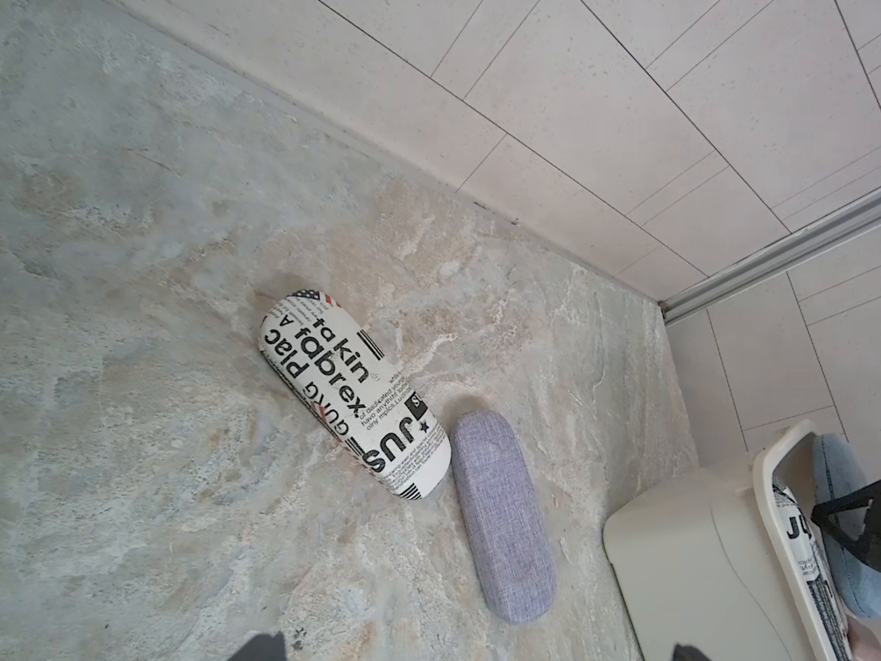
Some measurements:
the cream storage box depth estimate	39.7 cm
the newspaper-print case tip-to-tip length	15.7 cm
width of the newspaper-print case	6.2 cm
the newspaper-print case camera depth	30.8 cm
